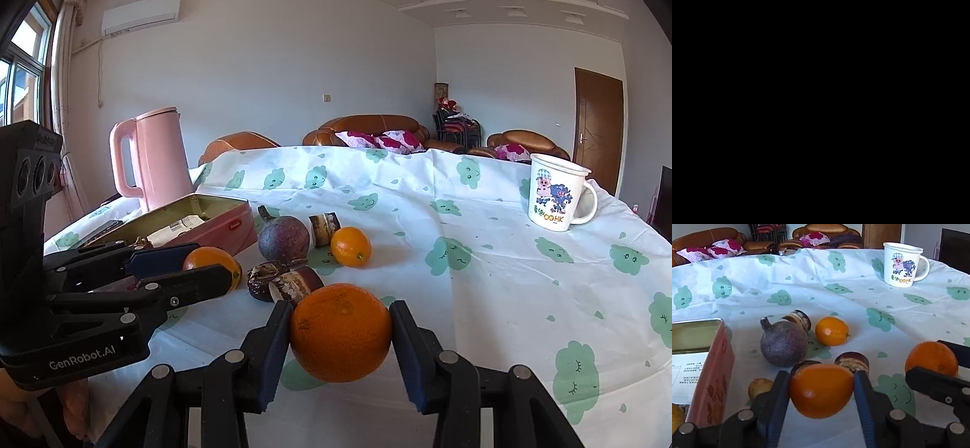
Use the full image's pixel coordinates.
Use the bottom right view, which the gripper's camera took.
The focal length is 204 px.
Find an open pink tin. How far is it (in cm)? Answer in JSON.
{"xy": [713, 364], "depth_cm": 15.1}
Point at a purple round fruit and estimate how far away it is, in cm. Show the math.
Location: (784, 345)
Opposite edges: (759, 341), (808, 343)
Size in the image = √((808 - 759)² + (343 - 341)²) = 49 px
Real size ≈ 4.9 cm
Distance = focal length × real size / size in the image = 204 × 4.9 / 49 = 20.4 cm
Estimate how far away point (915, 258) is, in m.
0.418
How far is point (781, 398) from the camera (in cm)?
9.2
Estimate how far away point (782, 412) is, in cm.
9.1
